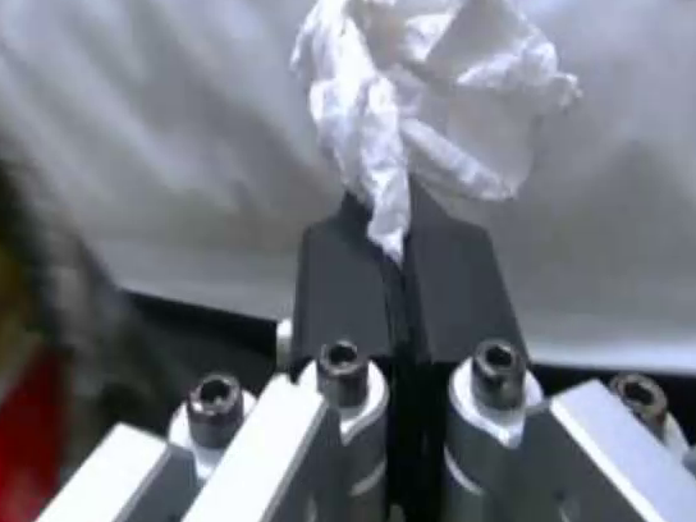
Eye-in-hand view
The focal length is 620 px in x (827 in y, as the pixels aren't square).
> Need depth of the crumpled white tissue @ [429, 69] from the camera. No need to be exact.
The depth is 14 cm.
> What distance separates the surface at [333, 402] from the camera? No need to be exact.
10 cm from the camera.
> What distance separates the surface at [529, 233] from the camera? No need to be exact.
Maybe 34 cm.
